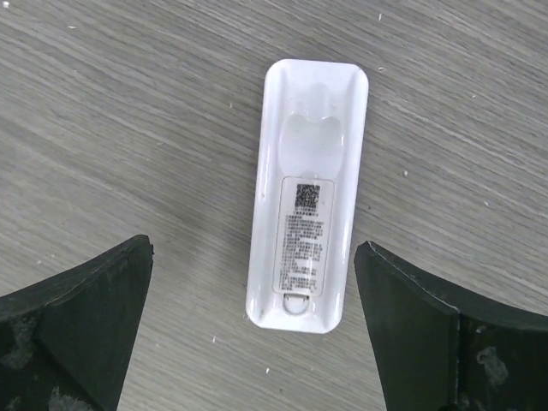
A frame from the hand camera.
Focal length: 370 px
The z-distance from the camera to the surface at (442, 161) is 19 centimetres.
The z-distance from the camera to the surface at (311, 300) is 18 centimetres.
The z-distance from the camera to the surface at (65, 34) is 19 centimetres.
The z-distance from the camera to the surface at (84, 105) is 19 centimetres.
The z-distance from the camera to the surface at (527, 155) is 19 centimetres.
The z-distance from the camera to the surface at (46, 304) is 8 centimetres.
